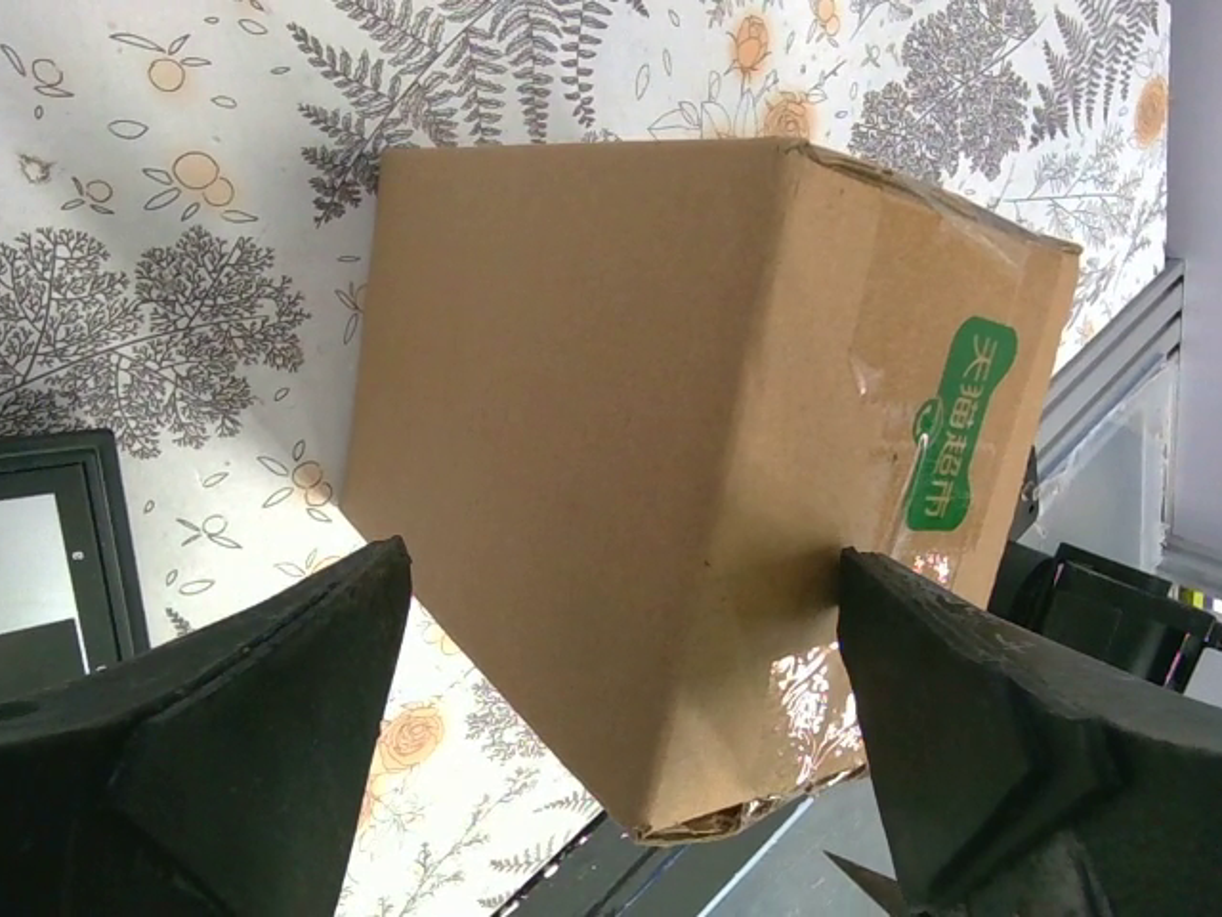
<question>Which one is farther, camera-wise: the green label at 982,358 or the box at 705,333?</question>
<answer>I think the green label.</answer>
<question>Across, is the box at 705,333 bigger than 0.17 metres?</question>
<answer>No</answer>
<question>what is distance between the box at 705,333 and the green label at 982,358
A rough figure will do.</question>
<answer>It comes to 6 centimetres.</answer>
